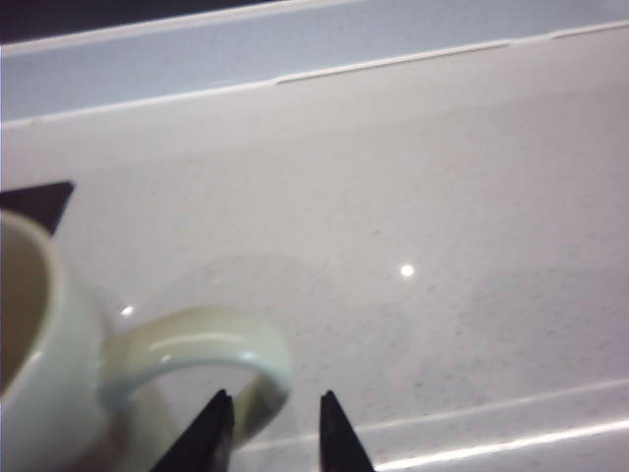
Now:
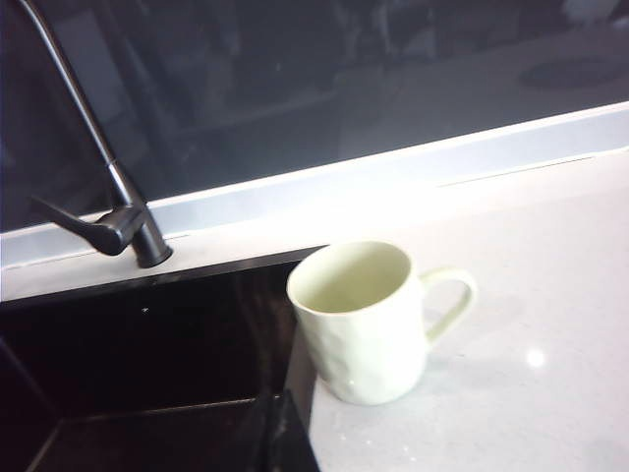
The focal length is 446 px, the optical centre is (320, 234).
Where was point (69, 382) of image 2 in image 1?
out of view
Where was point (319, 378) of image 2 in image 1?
out of view
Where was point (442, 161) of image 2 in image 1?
[288, 36]
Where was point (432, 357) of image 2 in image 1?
out of view
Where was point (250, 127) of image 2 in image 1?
out of view
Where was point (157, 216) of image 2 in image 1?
out of view
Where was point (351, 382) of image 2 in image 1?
out of view
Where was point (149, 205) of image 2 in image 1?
out of view
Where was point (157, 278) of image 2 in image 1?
out of view
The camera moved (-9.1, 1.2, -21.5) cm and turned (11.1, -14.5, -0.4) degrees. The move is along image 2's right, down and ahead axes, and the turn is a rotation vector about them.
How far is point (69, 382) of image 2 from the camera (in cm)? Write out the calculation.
In image 1: out of view, so can't triangulate
Estimated depth ≈ 61.8 cm
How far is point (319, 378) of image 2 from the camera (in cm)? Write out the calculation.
In image 1: out of view, so can't triangulate
Estimated depth ≈ 35.8 cm
